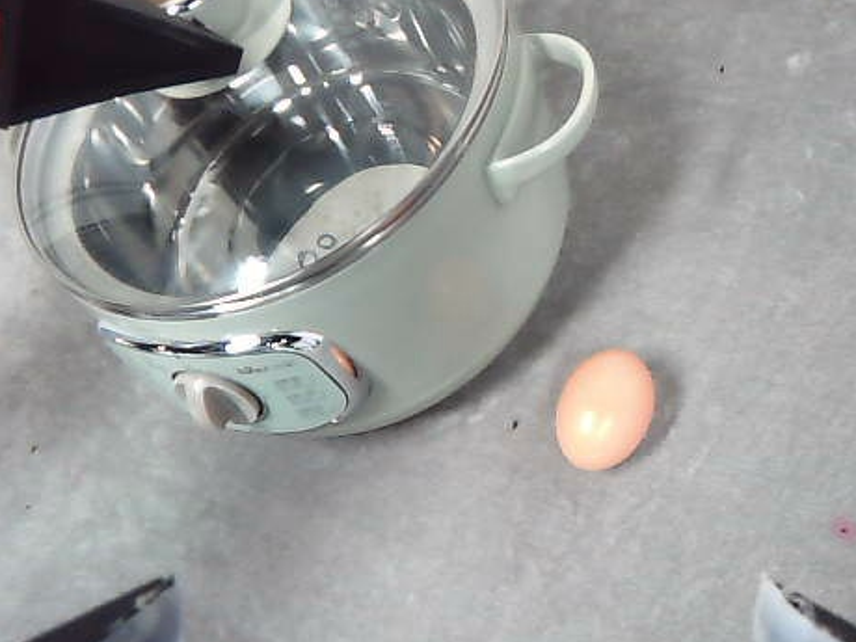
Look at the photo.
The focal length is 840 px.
* **wrist image vertical delta from the gripper axis to the pot at pixel x=417, y=276:** up by 1.1 cm
* **lateral correction for the pot at pixel x=417, y=276:** left by 2.8 cm
* **forward reach from the fingertips to the pot at pixel x=417, y=276:** 22.4 cm
